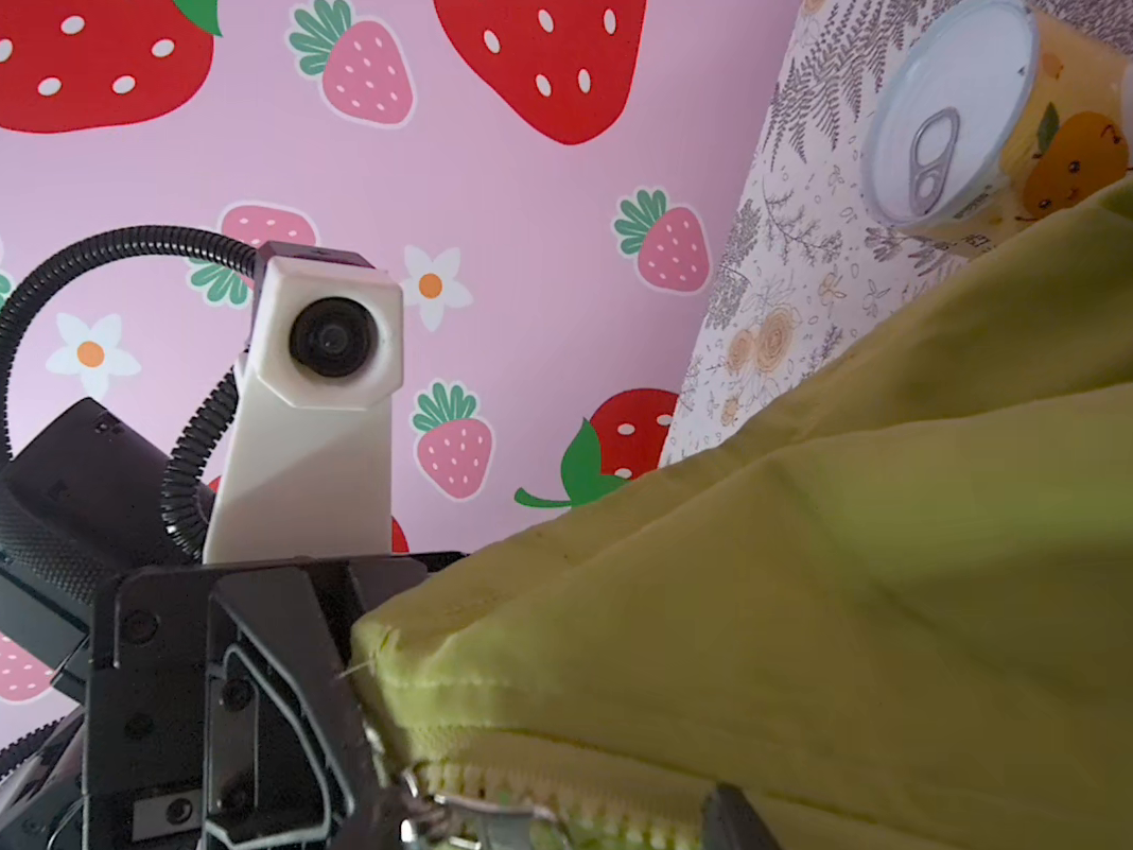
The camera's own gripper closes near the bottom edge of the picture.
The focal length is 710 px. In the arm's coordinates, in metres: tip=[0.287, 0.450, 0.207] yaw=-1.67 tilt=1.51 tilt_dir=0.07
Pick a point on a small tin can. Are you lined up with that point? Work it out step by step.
Small tin can: pixel (1020, 114)
Going straight down, the gripper lands at: (609, 844)
Error right in the image ≈ 0.087 m
Error up in the image ≈ 0.180 m
Image right, in the arm's axes = (cos(yaw), sin(yaw)) = (cos(-1.67), sin(-1.67)) = (-0.099, -0.995)
Image up, in the arm's axes = (-sin(yaw), cos(yaw)) = (0.995, -0.099)
Move = error right × image right + error up × image up = 0.087 × (-0.099, -0.995) + 0.180 × (0.995, -0.099) = (0.170, -0.104) m
New position = tip + move = (0.287, 0.450) + (0.170, -0.104) = (0.457, 0.346) m
Distance to move = √(0.170² + (-0.104)²) = 0.199 m
Lined up (within 0.02 m)? 0.199 ≥ 0.02, so no
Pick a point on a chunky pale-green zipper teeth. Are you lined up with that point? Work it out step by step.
Chunky pale-green zipper teeth: pixel (623, 826)
Going straight down, the gripper lands at: (609, 844)
Error right in the image ≈ 0.000 m
Error up in the image ≈ 0.002 m
Image right, in the arm's axes = (cos(yaw), sin(yaw)) = (cos(-1.67), sin(-1.67)) = (-0.099, -0.995)
Image up, in the arm's axes = (-sin(yaw), cos(yaw)) = (0.995, -0.099)
Move = error right × image right + error up × image up = 0.000 × (-0.099, -0.995) + 0.002 × (0.995, -0.099) = (0.002, 0.000) m
New position = tip + move = (0.287, 0.450) + (0.002, 0.000) = (0.289, 0.450) m
Distance to move = √(0.002² + 0.000²) = 0.002 m
Lined up (within 0.02 m)? 0.002 < 0.02, so yes
